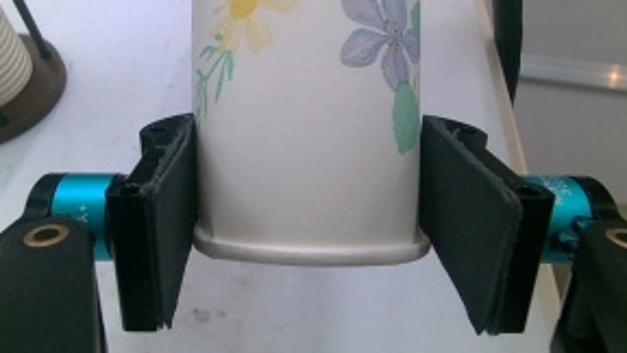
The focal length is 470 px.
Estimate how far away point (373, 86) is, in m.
0.094
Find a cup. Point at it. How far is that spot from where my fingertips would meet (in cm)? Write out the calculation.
Where the fingertips would meet: at (306, 177), depth: about 11.4 cm
Cup: at (305, 70), depth: about 9.3 cm
Forward = object depth - fingertip depth = 9.3 - 11.4 = -2.1 cm
Right of the fingertips: about -0.2 cm
Down from the fingertips: about -2.2 cm
Straight-line distance = sqrt(forward^2 + right^2 + down^2) = sqrt((-2.1)^2 + (-0.2)^2 + (-2.2)^2) = 3.0 cm
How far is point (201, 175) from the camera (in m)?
0.102
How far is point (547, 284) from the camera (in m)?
0.228
